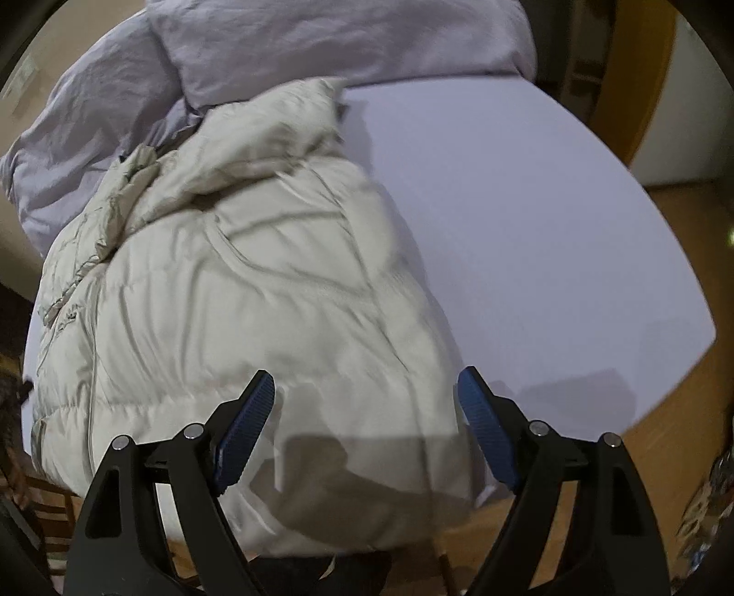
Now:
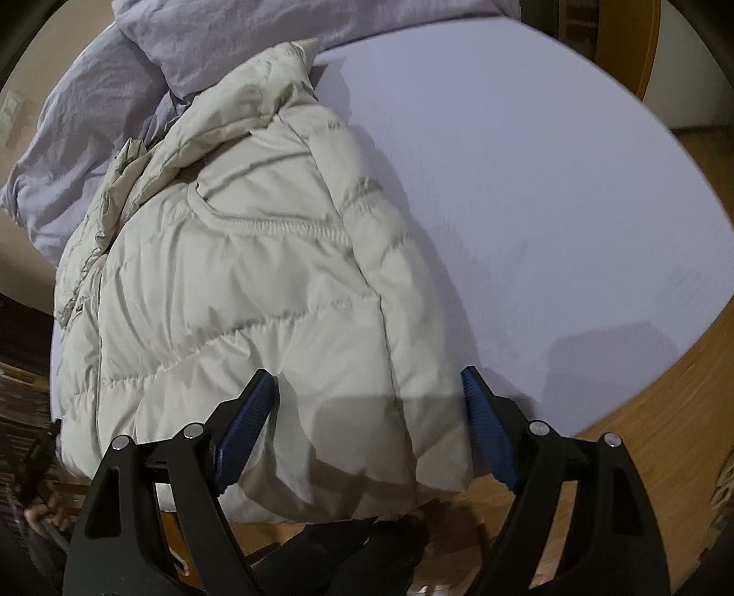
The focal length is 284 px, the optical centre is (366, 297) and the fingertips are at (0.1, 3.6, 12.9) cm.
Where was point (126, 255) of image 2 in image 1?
[132, 275]
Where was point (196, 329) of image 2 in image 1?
[217, 374]
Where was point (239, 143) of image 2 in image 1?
[263, 183]
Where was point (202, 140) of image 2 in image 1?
[229, 172]
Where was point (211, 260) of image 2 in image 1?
[240, 311]
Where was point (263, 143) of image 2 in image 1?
[293, 192]
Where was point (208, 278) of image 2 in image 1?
[236, 328]
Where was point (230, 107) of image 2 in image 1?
[261, 143]
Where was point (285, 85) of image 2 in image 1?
[317, 131]
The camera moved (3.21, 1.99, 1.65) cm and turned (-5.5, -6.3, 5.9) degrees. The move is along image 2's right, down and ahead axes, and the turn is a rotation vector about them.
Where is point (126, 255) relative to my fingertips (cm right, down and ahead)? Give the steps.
Same point in image 1: (132, 275)
Lens distortion: too large to triangulate
Estimated depth: about 18.3 cm
Right of the camera: about -21.4 cm
Down from the camera: about -3.8 cm
From the fingertips = (right, down, depth) - fingertips = (-21.4, -3.8, 18.3) - (0.1, 3.6, 12.9) = (-21.5, -7.4, 5.4) cm
If I closed now, would that point be between the fingertips? no
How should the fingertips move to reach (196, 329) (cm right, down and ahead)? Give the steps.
Same point in image 1: (217, 374)
Lens distortion: too large to triangulate
Estimated depth: about 13.9 cm
Right of the camera: about -9.6 cm
Down from the camera: about 1.8 cm
From the fingertips = (right, down, depth) - fingertips = (-9.6, 1.8, 13.9) - (0.1, 3.6, 12.9) = (-9.7, -1.8, 1.0) cm
If I closed now, would that point be between the fingertips? no
